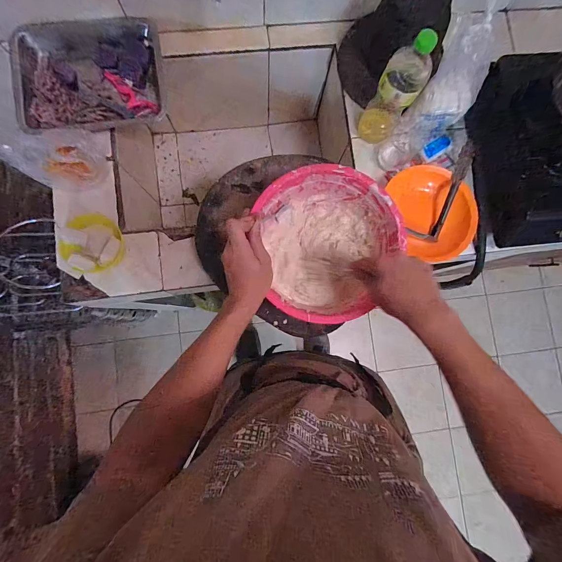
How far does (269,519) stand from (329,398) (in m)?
0.185

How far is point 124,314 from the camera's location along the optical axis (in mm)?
1033

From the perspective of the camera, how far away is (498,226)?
2.123 ft

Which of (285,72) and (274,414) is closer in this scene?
(274,414)

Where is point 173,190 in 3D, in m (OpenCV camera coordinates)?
(-0.338, -0.285, 0.936)

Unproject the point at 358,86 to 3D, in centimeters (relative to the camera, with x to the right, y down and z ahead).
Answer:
(16.9, -42.5, 65.1)

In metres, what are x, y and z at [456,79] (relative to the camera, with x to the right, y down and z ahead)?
(0.334, -0.385, 0.569)

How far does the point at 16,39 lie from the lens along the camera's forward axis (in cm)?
61.6

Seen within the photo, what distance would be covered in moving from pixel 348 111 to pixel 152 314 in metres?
1.129

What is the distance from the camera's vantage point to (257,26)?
67.4 cm

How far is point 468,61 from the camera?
0.538m

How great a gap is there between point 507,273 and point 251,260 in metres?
1.443

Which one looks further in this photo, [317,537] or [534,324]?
[534,324]

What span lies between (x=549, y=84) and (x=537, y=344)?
53.91 inches

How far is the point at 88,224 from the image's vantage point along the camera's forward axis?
58.8cm

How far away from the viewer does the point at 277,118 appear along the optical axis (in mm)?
912

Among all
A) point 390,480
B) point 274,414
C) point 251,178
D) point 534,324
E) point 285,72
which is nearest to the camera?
point 390,480

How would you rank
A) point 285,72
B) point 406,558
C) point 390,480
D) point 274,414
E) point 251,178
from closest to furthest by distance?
point 406,558, point 390,480, point 274,414, point 251,178, point 285,72

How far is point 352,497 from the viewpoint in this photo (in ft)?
0.739

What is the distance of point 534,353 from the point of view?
147.2 cm

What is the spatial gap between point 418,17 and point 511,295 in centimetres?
139.7

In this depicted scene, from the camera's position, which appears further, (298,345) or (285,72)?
(298,345)

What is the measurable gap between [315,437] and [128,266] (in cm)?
51.9
